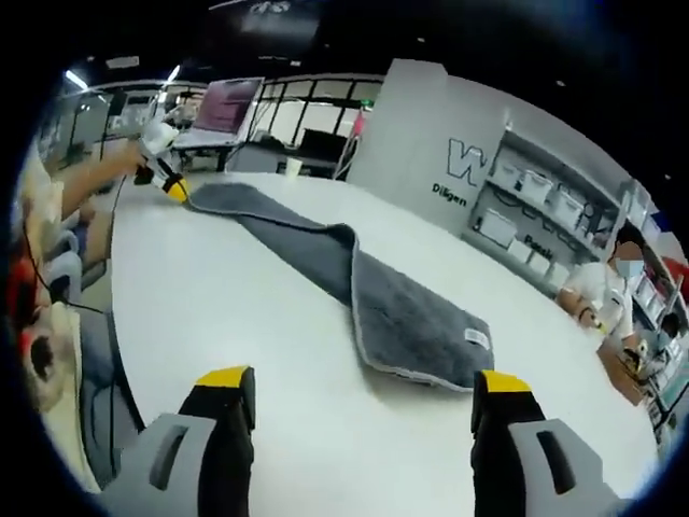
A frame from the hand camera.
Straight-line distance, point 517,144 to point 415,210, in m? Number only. 1.547
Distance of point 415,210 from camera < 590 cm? Yes
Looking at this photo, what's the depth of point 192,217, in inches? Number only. 13.7
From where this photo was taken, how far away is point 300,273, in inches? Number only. 12.8
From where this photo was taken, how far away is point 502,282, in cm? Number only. 67.1
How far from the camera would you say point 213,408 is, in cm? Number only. 6.4
